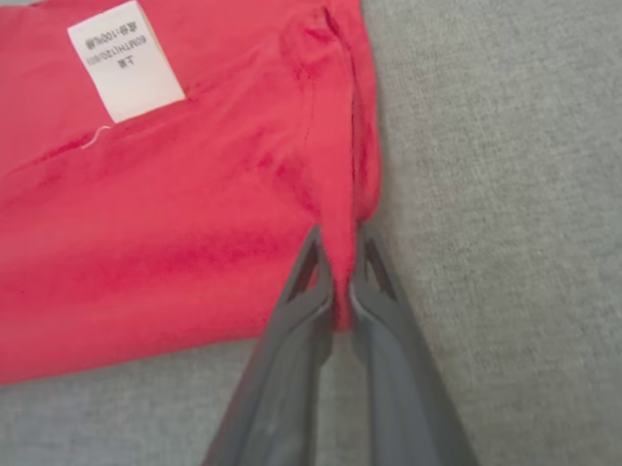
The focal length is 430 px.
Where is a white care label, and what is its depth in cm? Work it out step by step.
Position in the image: (112, 36)
Endpoints: (92, 80), (160, 46)
Apparent size = sqrt((160 - 92)^2 + (80 - 46)^2) = 76 px
Actual size: about 2.6 cm
Distance from the camera = focal length * actual size / apparent size = 430 * 2.6 / 76 = 14.7 cm
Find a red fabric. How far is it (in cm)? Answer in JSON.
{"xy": [21, 249], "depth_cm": 14.8}
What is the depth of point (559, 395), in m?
0.10
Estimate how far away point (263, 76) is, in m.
0.16
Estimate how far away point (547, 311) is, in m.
0.10
